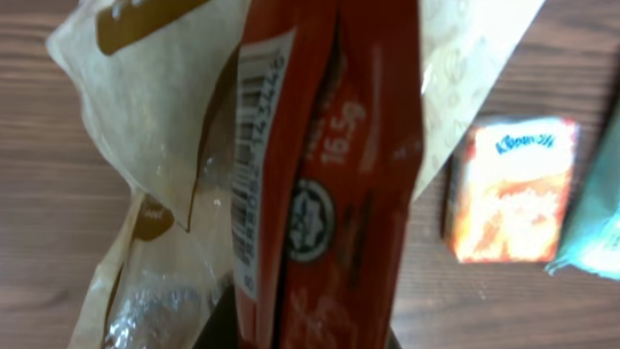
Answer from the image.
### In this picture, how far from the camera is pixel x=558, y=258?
22.2 cm

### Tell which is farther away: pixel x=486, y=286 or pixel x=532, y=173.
pixel x=486, y=286

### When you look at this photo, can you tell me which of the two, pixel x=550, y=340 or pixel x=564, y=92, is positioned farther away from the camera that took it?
pixel x=550, y=340

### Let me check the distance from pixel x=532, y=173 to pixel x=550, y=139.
1.8 cm

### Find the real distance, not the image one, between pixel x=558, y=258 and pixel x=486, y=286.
4.3 cm

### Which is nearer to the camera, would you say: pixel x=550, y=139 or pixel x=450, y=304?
pixel x=550, y=139

